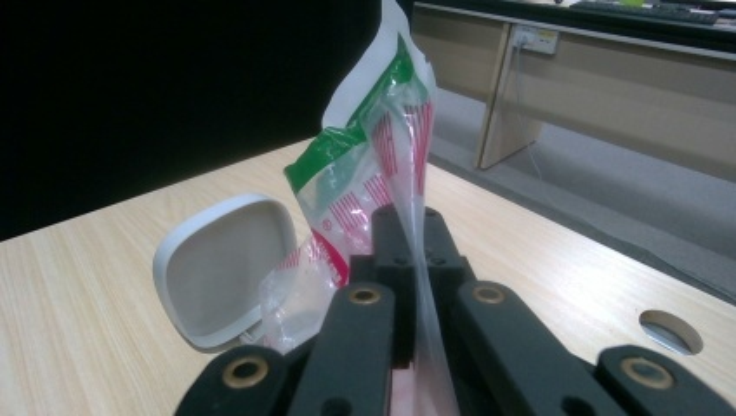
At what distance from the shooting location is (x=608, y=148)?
2.19 m

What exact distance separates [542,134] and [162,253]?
2475 millimetres

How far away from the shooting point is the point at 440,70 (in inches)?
70.94

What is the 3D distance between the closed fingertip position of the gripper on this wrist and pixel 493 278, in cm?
32.2

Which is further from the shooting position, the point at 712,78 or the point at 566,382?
the point at 712,78

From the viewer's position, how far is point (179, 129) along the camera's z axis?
59.0 centimetres

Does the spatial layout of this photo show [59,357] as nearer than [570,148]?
Yes

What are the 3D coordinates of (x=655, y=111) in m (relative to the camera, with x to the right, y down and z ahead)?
(1.027, -0.348, 1.328)

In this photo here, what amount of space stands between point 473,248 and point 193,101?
1.550 ft

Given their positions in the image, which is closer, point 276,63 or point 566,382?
point 566,382

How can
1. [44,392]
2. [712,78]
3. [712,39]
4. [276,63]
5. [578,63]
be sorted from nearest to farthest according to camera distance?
[44,392] < [276,63] < [712,39] < [712,78] < [578,63]

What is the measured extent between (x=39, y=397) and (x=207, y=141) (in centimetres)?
43.8

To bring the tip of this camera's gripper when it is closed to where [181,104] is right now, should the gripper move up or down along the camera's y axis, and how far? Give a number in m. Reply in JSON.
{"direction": "up", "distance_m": 0.169}

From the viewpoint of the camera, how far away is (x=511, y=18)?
1.34m

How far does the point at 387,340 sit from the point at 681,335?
0.42 meters

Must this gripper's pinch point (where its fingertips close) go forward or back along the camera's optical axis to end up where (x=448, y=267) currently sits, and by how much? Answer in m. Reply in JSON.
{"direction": "back", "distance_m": 0.031}

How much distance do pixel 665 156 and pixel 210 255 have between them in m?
1.69

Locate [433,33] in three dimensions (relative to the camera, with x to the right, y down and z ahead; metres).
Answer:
(0.308, -0.813, 1.733)

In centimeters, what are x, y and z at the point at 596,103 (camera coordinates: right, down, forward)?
(88.5, -41.0, 143.9)

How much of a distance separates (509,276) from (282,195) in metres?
0.30

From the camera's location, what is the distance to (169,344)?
317 millimetres

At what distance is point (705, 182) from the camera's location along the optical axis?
1914 mm

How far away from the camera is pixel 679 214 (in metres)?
1.69

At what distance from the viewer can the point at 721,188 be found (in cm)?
187.7

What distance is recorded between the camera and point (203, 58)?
1.860ft

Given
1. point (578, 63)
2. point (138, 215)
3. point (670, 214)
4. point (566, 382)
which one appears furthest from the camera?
point (670, 214)

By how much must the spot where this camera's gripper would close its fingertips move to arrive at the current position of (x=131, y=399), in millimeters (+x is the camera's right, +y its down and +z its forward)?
(-185, 134, 167)
